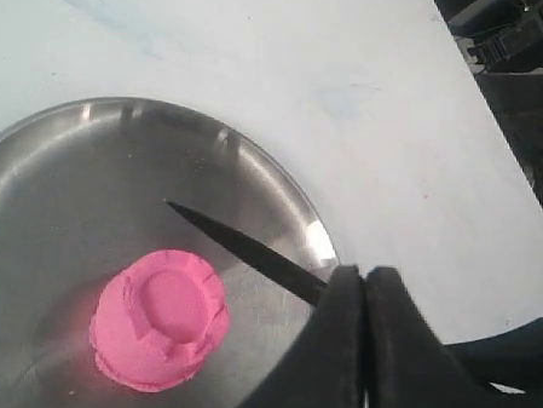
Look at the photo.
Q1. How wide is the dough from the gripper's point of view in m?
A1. 0.066 metres.

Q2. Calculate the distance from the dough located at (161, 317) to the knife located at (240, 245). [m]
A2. 0.091 metres.

